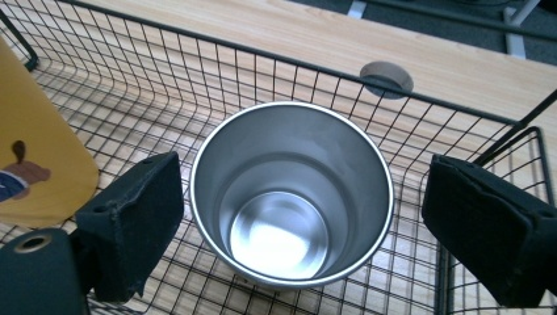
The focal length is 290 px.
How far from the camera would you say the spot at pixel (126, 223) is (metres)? 0.061 metres
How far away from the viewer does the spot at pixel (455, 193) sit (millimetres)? 75 millimetres
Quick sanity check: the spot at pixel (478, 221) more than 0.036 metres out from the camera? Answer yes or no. yes
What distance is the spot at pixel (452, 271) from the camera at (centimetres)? 17.7 centimetres
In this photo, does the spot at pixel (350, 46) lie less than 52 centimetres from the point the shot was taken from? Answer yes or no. yes
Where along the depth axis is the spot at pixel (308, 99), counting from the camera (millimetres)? 249 millimetres
